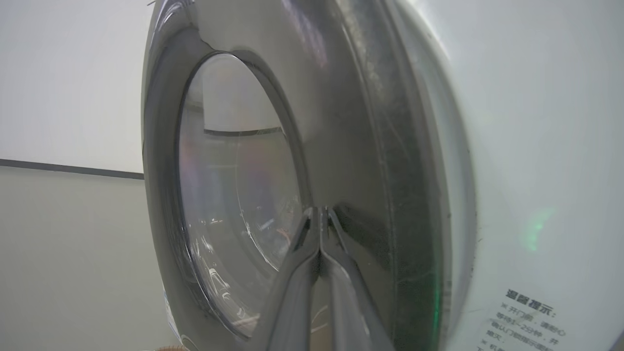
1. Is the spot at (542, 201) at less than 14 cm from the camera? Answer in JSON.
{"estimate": true}
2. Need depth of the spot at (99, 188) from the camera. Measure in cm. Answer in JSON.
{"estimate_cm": 104.1}
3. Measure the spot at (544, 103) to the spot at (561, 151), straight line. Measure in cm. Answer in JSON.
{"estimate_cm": 1.7}
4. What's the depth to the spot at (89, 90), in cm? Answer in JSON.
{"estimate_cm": 102.2}
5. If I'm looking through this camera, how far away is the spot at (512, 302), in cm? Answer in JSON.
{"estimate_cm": 9.0}
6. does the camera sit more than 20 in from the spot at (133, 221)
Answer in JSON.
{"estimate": true}
